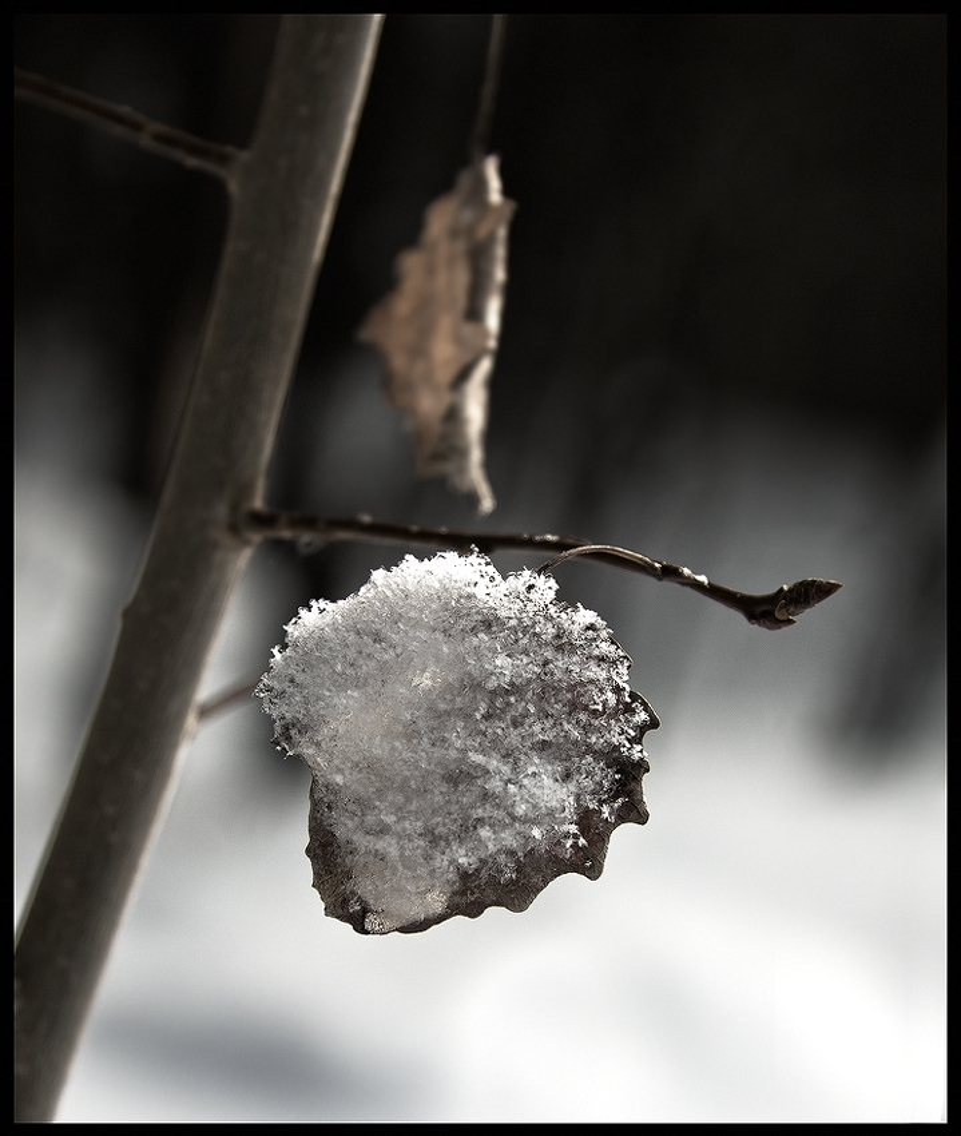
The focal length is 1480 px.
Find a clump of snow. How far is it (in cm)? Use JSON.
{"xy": [457, 741], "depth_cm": 16.9}
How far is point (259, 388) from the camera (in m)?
0.239
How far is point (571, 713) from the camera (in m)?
0.173
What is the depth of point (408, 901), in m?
0.170
